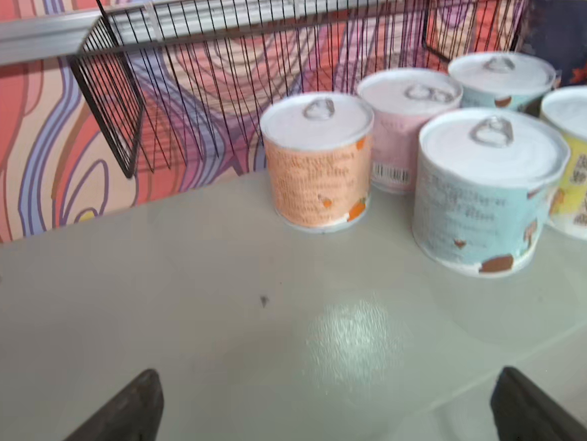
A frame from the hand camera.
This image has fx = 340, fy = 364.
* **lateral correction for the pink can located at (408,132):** right
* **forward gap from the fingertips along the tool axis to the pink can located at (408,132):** 15.8 centimetres
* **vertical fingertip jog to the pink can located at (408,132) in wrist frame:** up 2.3 centimetres
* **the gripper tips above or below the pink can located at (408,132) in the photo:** below
